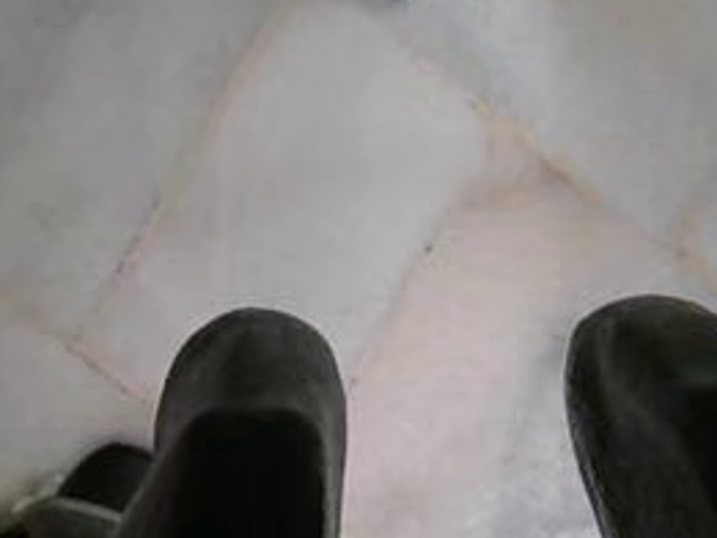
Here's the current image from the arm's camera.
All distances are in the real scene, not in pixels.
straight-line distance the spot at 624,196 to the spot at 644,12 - 4.4 inches
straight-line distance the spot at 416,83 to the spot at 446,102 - 0.8 inches
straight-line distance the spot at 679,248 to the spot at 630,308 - 23.4 inches
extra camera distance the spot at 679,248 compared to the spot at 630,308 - 22.5 inches
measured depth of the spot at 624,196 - 26.3 inches
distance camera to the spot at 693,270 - 26.4 inches
